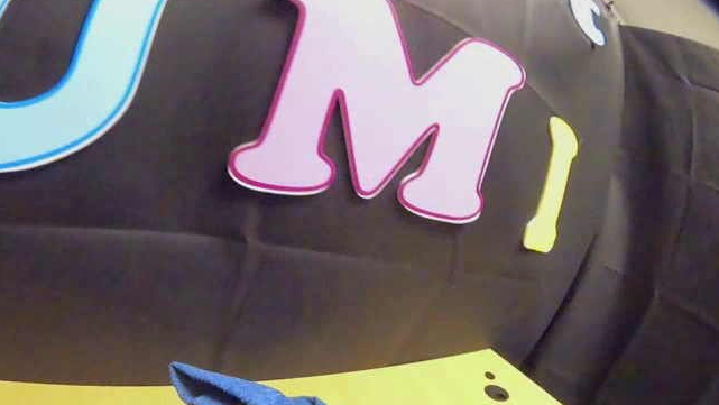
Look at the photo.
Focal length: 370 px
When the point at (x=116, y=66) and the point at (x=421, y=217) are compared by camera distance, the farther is the point at (x=421, y=217).
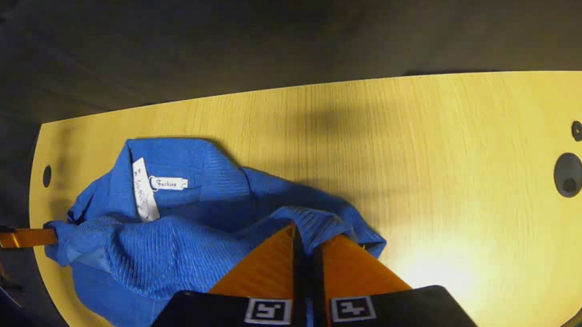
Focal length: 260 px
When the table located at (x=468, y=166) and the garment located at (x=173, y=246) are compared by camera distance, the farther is the table.
